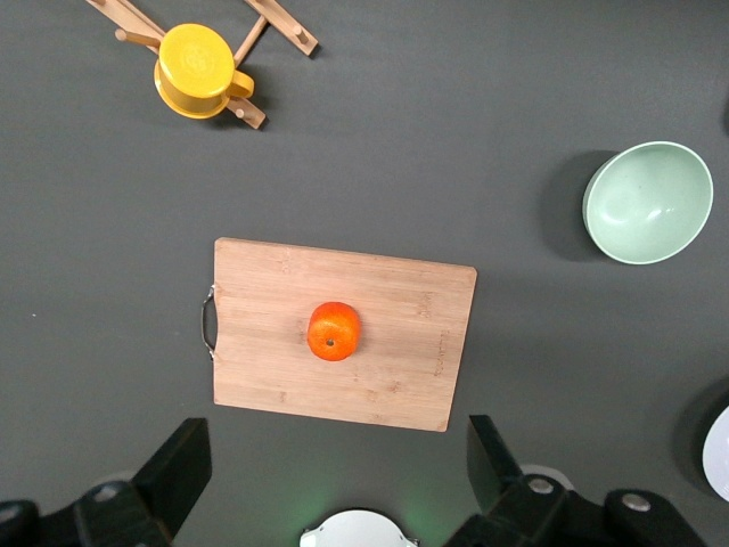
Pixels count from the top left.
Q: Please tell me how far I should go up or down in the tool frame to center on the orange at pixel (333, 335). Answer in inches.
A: The up/down offset of the orange at pixel (333, 335) from the tool axis, in the gripper frame, is 1.4 in down.
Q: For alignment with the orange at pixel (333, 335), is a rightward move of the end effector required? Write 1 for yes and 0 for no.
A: 0
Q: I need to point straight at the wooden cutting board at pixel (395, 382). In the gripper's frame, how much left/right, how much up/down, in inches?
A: Go 1.9 in to the right and 4.6 in down.
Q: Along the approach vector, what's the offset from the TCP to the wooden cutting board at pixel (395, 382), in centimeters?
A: 42.5 cm along the approach axis.
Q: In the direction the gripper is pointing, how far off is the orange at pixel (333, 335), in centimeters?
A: The orange at pixel (333, 335) is 34.8 cm ahead.
